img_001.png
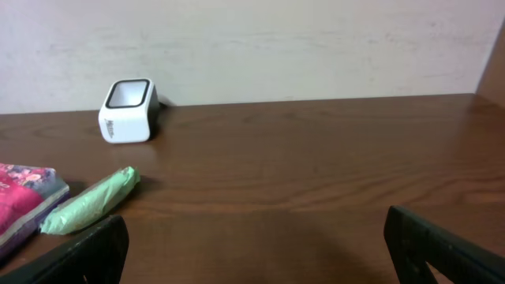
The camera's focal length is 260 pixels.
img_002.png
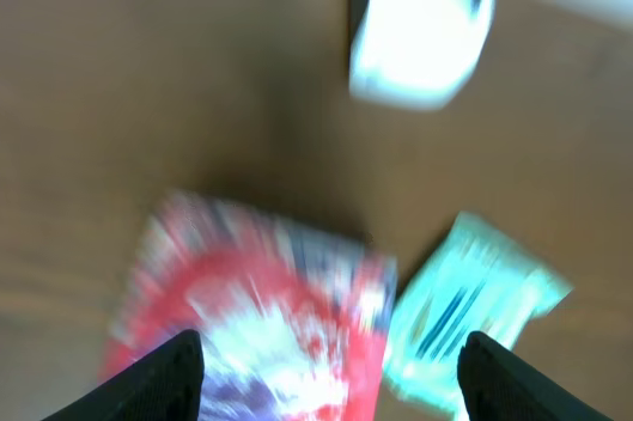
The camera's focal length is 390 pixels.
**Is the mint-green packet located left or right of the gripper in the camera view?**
right

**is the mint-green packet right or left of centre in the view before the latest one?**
left

